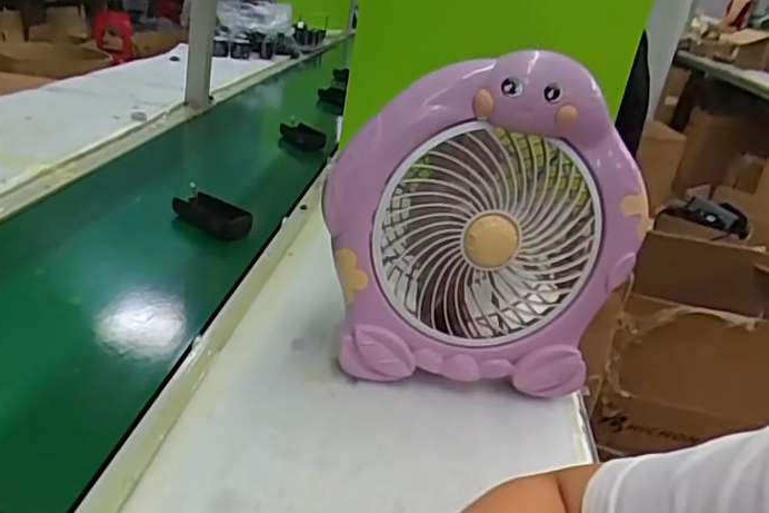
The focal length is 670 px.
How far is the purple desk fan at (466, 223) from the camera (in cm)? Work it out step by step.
Opposite edges: (535, 48), (535, 397)
Actual size ≈ 28.5 cm
Apparent size = 397 − 48 = 349 px
Distance = focal length × actual size ÷ apparent size = 670 × 28.5 ÷ 349 = 54.7 cm
